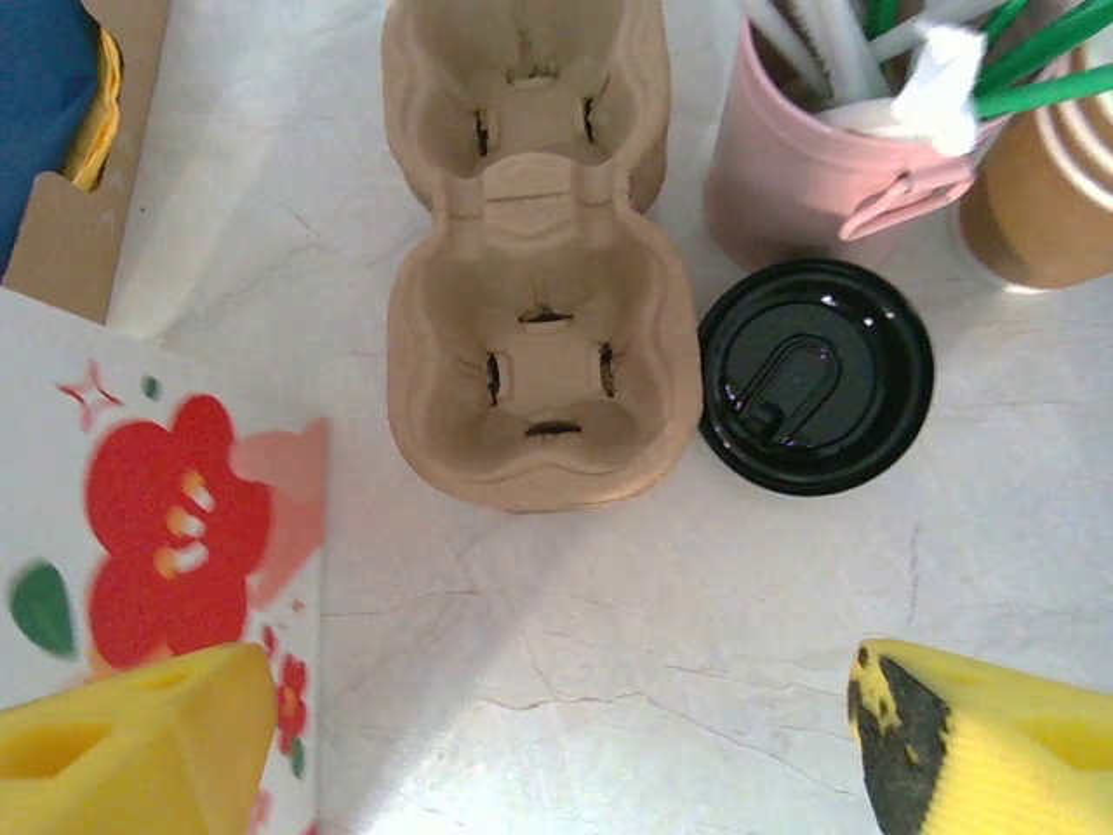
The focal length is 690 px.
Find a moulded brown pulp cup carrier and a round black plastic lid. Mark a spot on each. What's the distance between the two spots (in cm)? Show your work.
Moulded brown pulp cup carrier: pixel (524, 348), depth ~ 27.3 cm
Round black plastic lid: pixel (816, 376), depth ~ 27.2 cm
Gap in the image plane ~ 11.7 cm
Depth gap = 27.3 - 27.2 = 0.1 cm
Total distance = sqrt(gap in the image plane**2 + depth gap**2) = sqrt(11.7**2 + 0.1**2) = 11.7 cm
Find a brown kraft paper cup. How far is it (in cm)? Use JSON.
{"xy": [1053, 183], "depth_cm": 22.4}
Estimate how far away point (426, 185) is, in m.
0.248
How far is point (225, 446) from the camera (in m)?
0.243
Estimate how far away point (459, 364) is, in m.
0.255
